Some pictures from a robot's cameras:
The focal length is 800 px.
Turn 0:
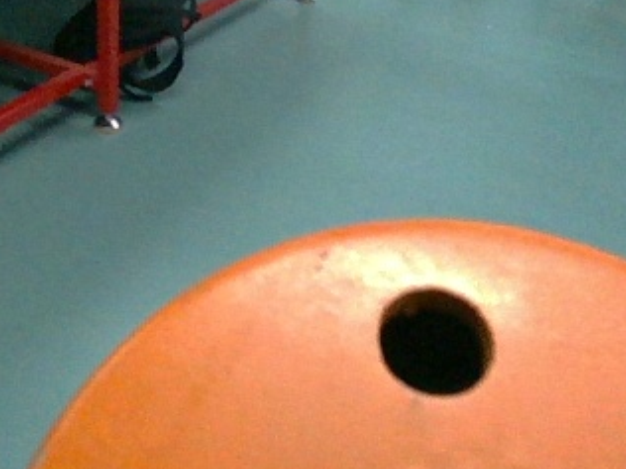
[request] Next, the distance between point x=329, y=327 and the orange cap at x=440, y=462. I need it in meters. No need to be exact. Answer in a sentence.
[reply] The direct distance between point x=329, y=327 and the orange cap at x=440, y=462 works out to 0.02m.
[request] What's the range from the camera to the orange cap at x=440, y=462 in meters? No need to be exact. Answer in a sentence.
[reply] Measured from the camera, the orange cap at x=440, y=462 is 0.08m away.
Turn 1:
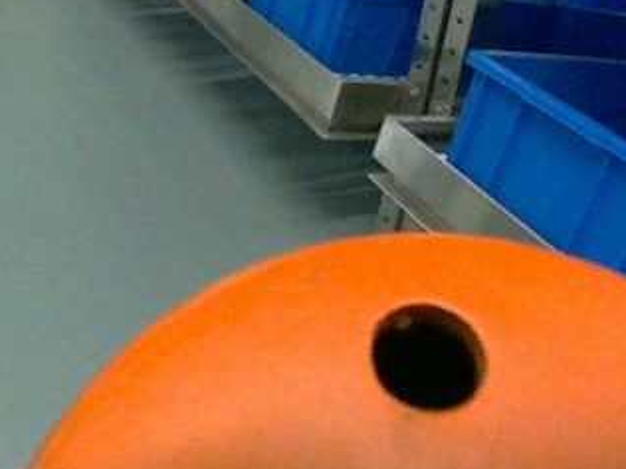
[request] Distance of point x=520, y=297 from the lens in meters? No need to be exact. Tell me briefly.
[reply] Point x=520, y=297 has a depth from the camera of 0.09m.
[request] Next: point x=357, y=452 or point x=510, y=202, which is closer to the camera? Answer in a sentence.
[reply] Of point x=357, y=452 and point x=510, y=202, the shallower in depth is point x=357, y=452.
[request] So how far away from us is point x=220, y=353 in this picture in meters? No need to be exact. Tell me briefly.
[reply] Point x=220, y=353 sits 0.08m from the camera.
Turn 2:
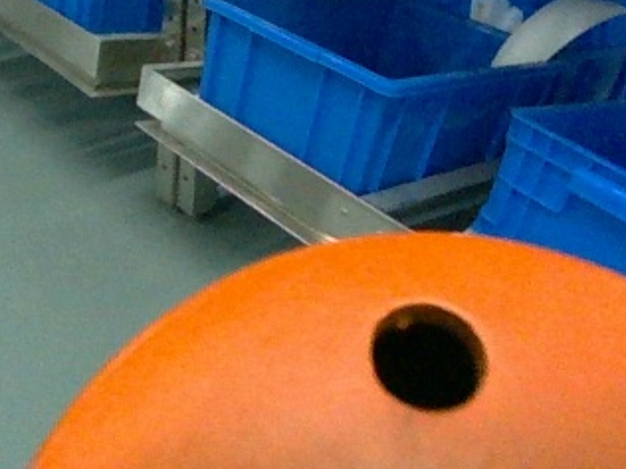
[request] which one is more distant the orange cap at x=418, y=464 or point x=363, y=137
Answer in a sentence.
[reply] Of the orange cap at x=418, y=464 and point x=363, y=137, the more distant from the viewpoint is point x=363, y=137.
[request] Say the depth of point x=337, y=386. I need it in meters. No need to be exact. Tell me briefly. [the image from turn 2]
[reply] Point x=337, y=386 sits 0.07m from the camera.
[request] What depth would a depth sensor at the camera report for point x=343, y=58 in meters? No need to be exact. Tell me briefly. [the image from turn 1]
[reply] In camera coordinates, point x=343, y=58 has a depth of 1.37m.
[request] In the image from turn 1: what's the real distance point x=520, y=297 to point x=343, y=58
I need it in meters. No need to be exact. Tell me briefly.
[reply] Point x=520, y=297 and point x=343, y=58 are 1.32m apart.
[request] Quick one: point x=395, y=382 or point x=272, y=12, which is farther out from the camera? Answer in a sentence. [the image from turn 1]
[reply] Looking at point x=272, y=12 and point x=395, y=382, the one further back is point x=272, y=12.
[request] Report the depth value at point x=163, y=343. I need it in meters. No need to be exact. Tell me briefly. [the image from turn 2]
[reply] The depth of point x=163, y=343 is 0.08m.
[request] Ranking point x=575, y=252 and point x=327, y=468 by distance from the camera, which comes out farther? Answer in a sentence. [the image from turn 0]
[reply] Between point x=575, y=252 and point x=327, y=468, the more distant from the lens is point x=575, y=252.
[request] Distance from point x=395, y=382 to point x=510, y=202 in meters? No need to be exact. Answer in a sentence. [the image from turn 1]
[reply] The vector from point x=510, y=202 to point x=395, y=382 has a length of 0.99m.
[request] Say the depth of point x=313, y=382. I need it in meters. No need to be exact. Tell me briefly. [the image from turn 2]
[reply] Along the camera's viewing axis, point x=313, y=382 is 0.07m out.
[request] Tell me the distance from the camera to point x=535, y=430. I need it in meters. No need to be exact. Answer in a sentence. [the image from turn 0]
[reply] Relative to the camera, point x=535, y=430 sits at a depth of 0.08m.
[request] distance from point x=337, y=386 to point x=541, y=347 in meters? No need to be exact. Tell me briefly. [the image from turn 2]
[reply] A string stretched from point x=337, y=386 to point x=541, y=347 would measure 0.02m.
